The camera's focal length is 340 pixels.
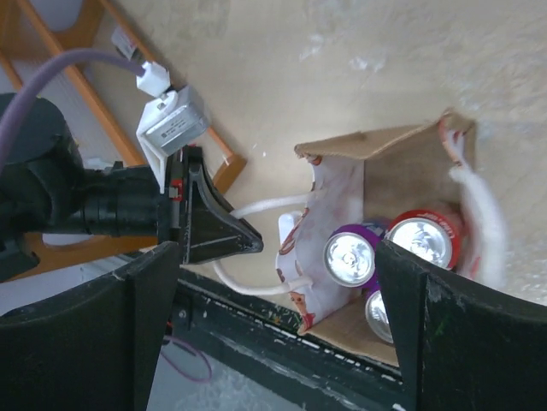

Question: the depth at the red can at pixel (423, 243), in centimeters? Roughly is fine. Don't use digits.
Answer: Twenty-nine centimetres

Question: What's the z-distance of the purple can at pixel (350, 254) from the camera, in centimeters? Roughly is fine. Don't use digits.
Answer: Thirty-three centimetres

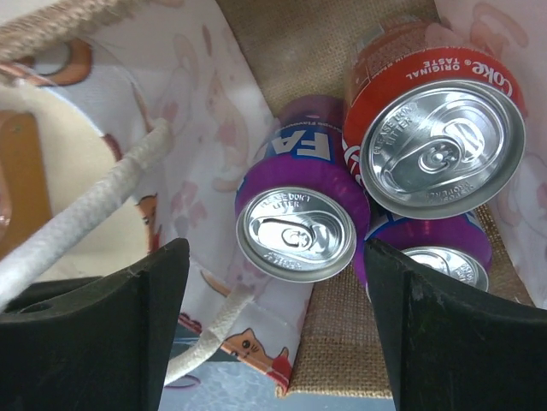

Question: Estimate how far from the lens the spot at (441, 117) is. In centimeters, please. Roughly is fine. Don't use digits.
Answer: Eleven centimetres

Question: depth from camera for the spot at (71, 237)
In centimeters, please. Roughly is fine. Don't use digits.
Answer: Ten centimetres

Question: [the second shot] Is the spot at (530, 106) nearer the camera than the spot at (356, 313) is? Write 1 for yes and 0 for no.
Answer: 1

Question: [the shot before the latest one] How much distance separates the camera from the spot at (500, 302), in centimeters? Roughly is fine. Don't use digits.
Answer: Eight centimetres

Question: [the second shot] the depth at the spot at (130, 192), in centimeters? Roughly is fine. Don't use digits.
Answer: Eleven centimetres

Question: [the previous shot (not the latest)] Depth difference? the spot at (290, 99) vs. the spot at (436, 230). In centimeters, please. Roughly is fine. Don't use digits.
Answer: Nineteen centimetres

